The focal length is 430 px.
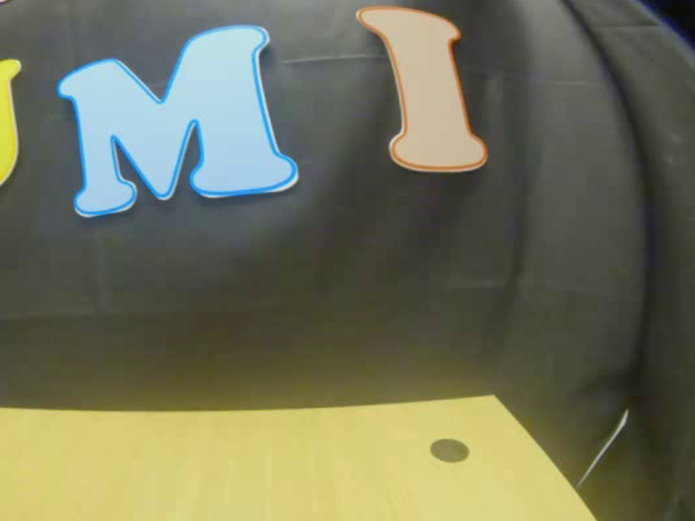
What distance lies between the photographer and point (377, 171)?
0.590 metres

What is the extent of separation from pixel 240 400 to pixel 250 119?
49.6 centimetres

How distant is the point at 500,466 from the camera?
1.562ft

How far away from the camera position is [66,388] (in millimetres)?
601

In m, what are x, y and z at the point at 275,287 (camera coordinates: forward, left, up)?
(0.605, 0.104, -0.044)

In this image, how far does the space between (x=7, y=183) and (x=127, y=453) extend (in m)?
0.565

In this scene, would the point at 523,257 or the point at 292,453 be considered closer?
the point at 292,453

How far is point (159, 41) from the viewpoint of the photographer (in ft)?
1.805

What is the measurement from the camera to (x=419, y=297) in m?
0.625

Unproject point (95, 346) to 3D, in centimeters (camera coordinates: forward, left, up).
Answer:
(60.1, 41.9, -15.5)

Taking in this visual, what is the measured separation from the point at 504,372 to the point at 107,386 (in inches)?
27.23

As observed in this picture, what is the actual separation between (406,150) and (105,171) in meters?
0.446

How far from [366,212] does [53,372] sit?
2.049ft

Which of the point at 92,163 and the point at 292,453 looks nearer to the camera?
the point at 292,453

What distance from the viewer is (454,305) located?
634mm

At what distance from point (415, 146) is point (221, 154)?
27.1cm

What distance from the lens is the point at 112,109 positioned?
1.823ft

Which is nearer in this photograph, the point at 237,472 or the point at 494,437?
the point at 237,472

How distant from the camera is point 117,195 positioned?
577mm

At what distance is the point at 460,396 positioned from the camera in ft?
2.193

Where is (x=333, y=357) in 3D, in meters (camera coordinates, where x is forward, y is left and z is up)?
(0.631, 0.018, -0.165)
